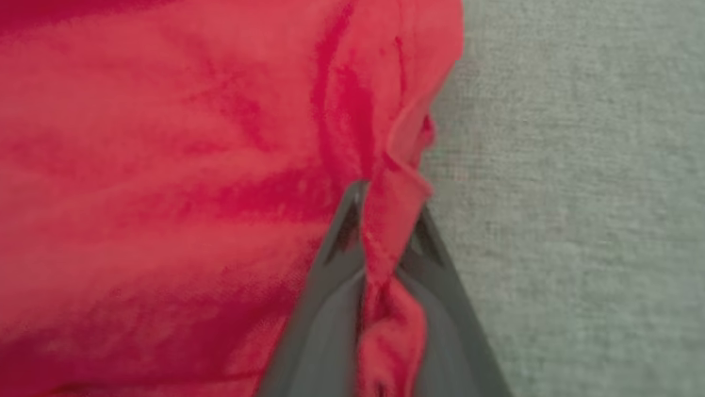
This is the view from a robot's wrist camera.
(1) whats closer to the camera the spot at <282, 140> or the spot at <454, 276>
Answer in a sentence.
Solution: Looking at the spot at <282, 140> and the spot at <454, 276>, the camera sits closer to the spot at <454, 276>.
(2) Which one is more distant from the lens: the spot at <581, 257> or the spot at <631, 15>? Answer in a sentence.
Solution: Of the spot at <581, 257> and the spot at <631, 15>, the one with the larger depth is the spot at <631, 15>.
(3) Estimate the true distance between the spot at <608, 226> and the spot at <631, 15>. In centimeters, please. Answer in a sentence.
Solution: Taking depth into account, the spot at <608, 226> and the spot at <631, 15> are 8.0 cm apart.
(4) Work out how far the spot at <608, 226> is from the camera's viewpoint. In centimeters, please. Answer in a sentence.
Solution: Looking through the camera, the spot at <608, 226> is about 9.4 cm away.
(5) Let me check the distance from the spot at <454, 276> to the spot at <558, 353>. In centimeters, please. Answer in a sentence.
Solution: The distance from the spot at <454, 276> to the spot at <558, 353> is 2.4 cm.
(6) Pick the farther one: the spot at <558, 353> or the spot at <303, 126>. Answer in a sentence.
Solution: Of the spot at <558, 353> and the spot at <303, 126>, the more remote from the camera is the spot at <303, 126>.
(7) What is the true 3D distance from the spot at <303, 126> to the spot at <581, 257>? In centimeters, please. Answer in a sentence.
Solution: A string stretched from the spot at <303, 126> to the spot at <581, 257> would measure 6.6 cm.
